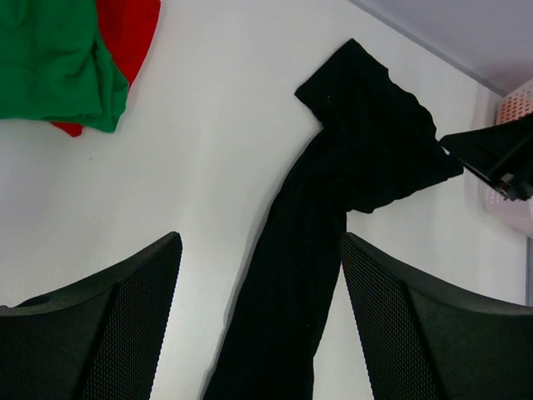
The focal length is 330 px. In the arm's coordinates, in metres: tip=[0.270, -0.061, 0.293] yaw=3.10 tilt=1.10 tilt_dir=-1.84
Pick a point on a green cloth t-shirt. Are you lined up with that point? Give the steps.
Green cloth t-shirt: at (60, 75)
Where the gripper would land if lowered vertically: (167, 252)
Offset right in the image ≈ -0.121 m
Offset up in the image ≈ 0.170 m
Image right, in the arm's axes = (cos(yaw), sin(yaw)) = (cos(3.10), sin(3.10)) = (-0.999, 0.042)
Image up, in the arm's axes = (-sin(yaw), cos(yaw)) = (-0.042, -0.999)
Move = offset right × image right + offset up × image up = -0.121 × (-0.999, 0.042) + 0.170 × (-0.042, -0.999) = (0.114, -0.175) m
Goal = tip + move = (0.270, -0.061) + (0.114, -0.175) = (0.384, -0.236) m
Length of the move = √(0.114² + (-0.175)²) = 0.209 m
Lined up (within 0.02 m)? 0.209 ≥ 0.02, so no
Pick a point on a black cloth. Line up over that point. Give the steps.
Black cloth: at (376, 153)
Where the gripper would land if lowered vertically: (167, 252)
Offset right in the image ≈ 0.323 m
Offset up in the image ≈ 0.163 m
Image right, in the arm's axes = (cos(yaw), sin(yaw)) = (cos(3.10), sin(3.10)) = (-0.999, 0.042)
Image up, in the arm's axes = (-sin(yaw), cos(yaw)) = (-0.042, -0.999)
Move = offset right × image right + offset up × image up = 0.323 × (-0.999, 0.042) + 0.163 × (-0.042, -0.999) = (-0.330, -0.149) m
Goal = tip + move = (0.270, -0.061) + (-0.330, -0.149) = (-0.060, -0.210) m
Length of the move = √((-0.330)² + (-0.149)²) = 0.362 m
Lined up before moving (within 0.02 m)? 0.362 ≥ 0.02, so no
